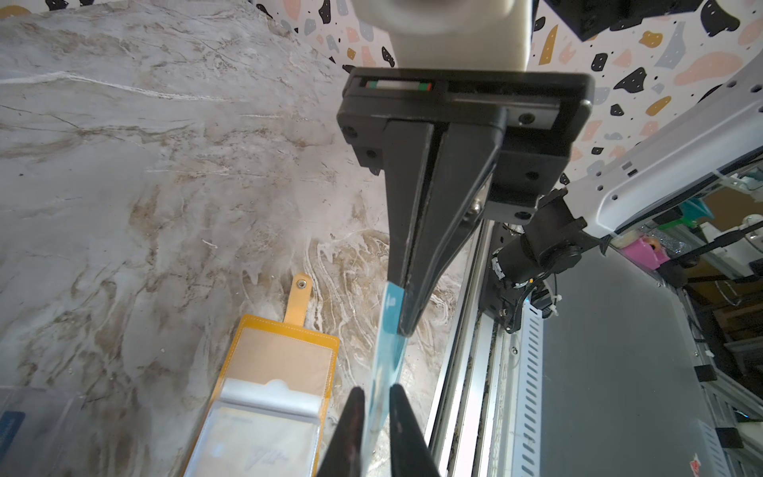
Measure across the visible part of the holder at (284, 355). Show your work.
True size ≈ 10.5 cm
Edge pixels: (222, 368), (328, 405)
Size in the image = √((328 - 222)² + (405 - 368)²) = 112 px
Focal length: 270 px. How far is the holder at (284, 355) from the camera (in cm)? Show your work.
Distance = focal length × true size / size in the image = 270 × 10.5 / 112 = 25.3 cm
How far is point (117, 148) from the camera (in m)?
0.319
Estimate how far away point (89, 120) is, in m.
0.323
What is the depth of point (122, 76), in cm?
37.1
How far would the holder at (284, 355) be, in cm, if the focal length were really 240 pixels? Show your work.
Distance = focal length × true size / size in the image = 240 × 10.5 / 112 = 22.5 cm
